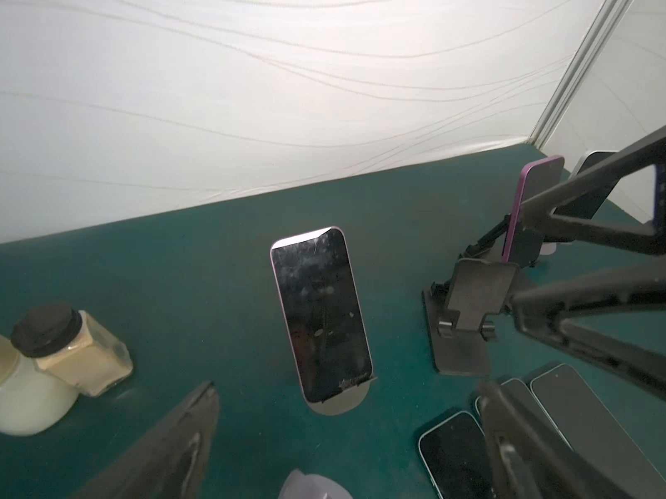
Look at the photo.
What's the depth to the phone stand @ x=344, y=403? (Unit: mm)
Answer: 316
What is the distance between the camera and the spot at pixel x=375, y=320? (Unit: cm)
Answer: 38.0
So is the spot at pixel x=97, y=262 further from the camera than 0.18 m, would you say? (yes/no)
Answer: yes
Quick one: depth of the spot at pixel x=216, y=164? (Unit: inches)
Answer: 19.0
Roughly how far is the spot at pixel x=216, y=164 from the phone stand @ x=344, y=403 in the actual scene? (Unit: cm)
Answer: 40.0
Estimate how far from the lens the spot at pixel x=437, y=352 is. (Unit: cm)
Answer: 34.6
